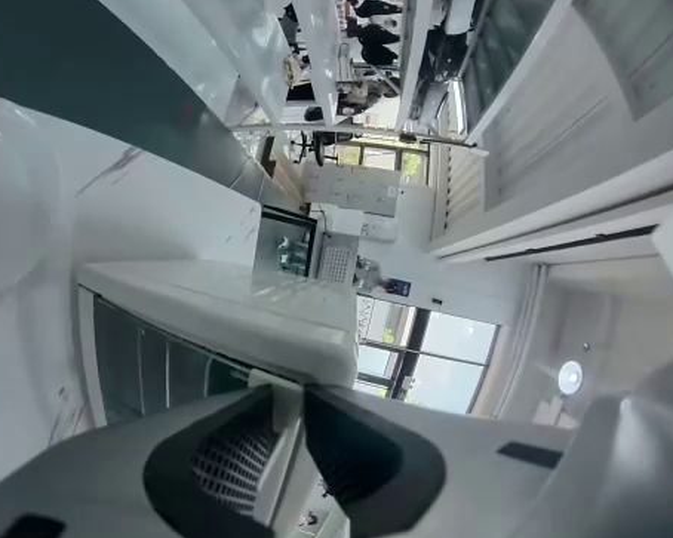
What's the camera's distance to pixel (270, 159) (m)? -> 2.51
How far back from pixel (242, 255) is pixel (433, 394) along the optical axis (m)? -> 4.19
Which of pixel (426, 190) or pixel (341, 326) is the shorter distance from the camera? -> pixel (341, 326)
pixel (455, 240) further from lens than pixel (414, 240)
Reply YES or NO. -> NO
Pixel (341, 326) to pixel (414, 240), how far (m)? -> 4.86
